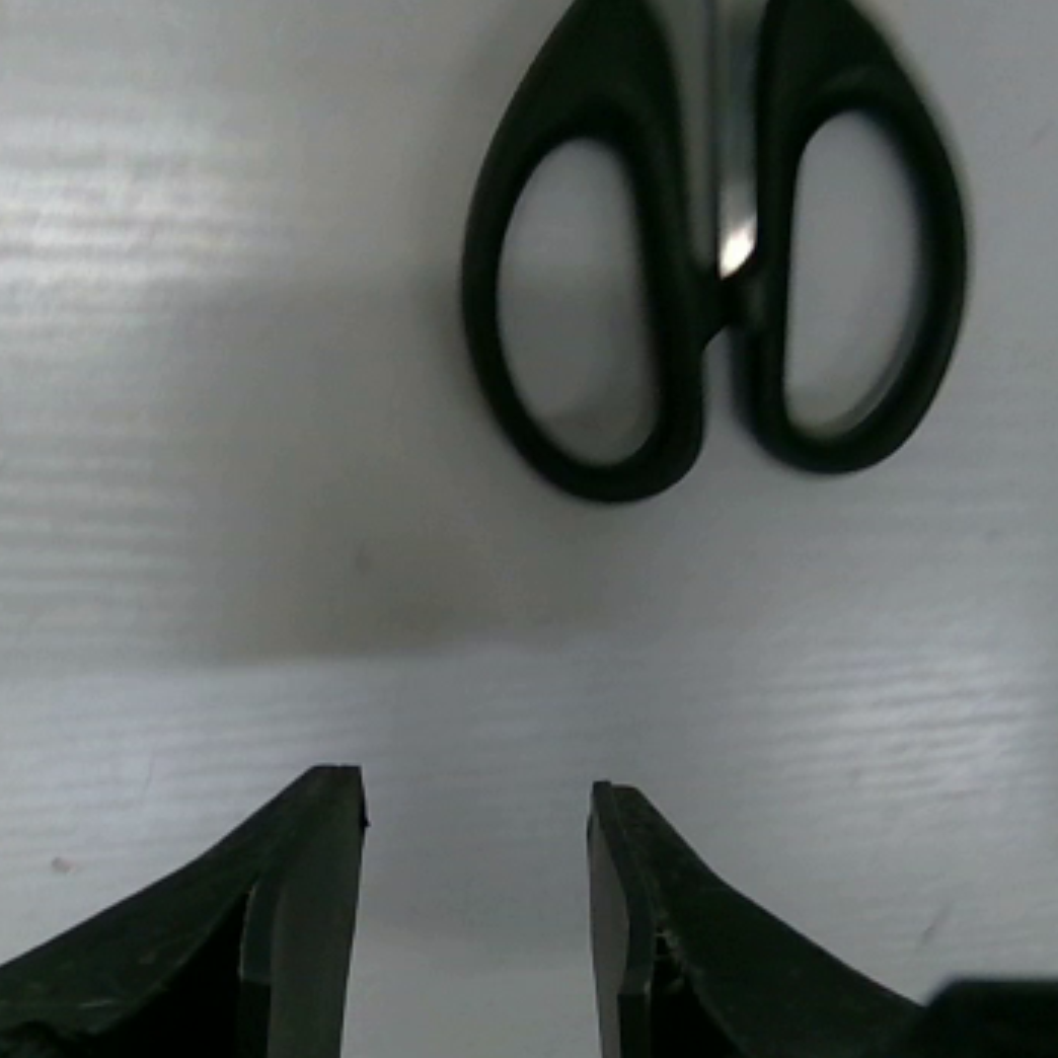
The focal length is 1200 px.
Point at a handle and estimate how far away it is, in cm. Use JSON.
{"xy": [597, 89], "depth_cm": 13.9}
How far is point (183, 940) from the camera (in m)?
0.088
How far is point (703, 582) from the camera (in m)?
0.171
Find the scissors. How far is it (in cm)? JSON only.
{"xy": [712, 104], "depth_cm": 14.3}
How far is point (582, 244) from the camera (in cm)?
15.0
